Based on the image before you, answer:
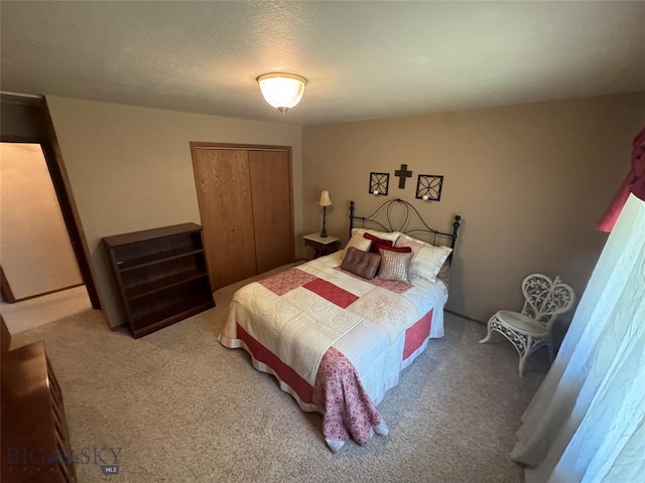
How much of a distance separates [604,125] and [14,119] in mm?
5032

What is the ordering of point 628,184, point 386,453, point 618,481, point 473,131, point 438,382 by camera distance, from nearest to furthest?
point 618,481
point 628,184
point 386,453
point 438,382
point 473,131

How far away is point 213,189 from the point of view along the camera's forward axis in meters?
3.24

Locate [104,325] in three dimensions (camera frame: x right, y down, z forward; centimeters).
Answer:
(-241, 93, 278)

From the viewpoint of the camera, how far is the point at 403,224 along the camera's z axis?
10.5ft

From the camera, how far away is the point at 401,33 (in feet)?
3.25

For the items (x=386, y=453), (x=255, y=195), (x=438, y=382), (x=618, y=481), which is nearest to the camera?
(x=618, y=481)

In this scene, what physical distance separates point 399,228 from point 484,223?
0.94 metres

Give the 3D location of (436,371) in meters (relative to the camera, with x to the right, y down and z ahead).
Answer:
(1.01, 1.15, 2.21)

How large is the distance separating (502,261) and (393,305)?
1.38 meters

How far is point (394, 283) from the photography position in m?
2.52

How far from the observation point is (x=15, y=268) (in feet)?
10.5

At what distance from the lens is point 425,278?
8.47ft

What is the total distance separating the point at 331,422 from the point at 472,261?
218cm

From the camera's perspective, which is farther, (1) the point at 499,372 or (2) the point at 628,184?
(1) the point at 499,372

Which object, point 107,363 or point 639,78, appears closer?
point 639,78

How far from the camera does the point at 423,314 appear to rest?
222 centimetres

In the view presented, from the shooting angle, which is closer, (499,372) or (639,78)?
(639,78)

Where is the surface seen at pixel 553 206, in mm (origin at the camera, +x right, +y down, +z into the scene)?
(2053, -309, 2230)

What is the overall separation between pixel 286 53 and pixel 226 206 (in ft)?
8.32

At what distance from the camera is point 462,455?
159 centimetres

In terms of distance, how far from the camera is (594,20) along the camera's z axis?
2.86 feet

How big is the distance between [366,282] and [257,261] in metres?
2.08
